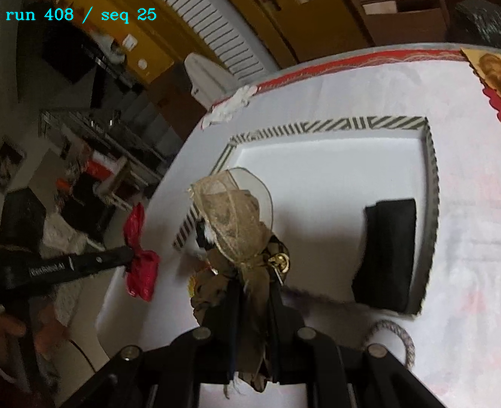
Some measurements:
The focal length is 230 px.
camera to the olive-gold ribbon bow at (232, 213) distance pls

Estimated at 119 mm.

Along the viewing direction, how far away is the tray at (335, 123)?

290 mm from the camera.

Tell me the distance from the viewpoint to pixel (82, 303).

About 2404 mm from the camera.

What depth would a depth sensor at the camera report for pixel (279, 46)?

Its depth is about 924 mm.

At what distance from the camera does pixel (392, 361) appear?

53 mm.

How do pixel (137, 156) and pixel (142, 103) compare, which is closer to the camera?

Pixel (137, 156), by the look of it.

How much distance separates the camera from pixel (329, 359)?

58 mm from the camera.

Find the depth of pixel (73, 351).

That's 1842 mm.

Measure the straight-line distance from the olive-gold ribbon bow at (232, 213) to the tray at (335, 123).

Roughly 242 mm in a straight line.

